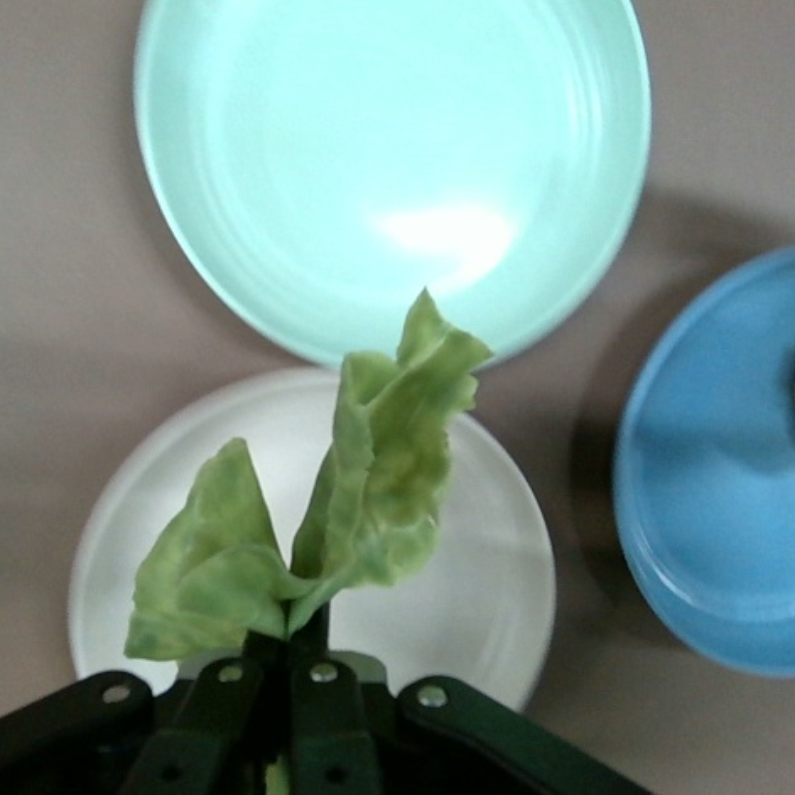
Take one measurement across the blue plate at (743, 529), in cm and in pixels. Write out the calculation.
Real size ≈ 17.9 cm
Edge pixels: (741, 267), (741, 669)
Size in the image = 669 − 267 = 402 px
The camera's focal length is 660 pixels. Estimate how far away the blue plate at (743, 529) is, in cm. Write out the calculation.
Depth = focal length × real size / size in the image = 660 × 17.9 / 402 = 29.4 cm
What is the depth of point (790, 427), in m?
0.307
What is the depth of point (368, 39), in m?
0.256
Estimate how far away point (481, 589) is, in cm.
28.4
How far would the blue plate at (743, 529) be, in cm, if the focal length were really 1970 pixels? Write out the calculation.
Depth = focal length × real size / size in the image = 1970 × 17.9 / 402 = 87.7 cm
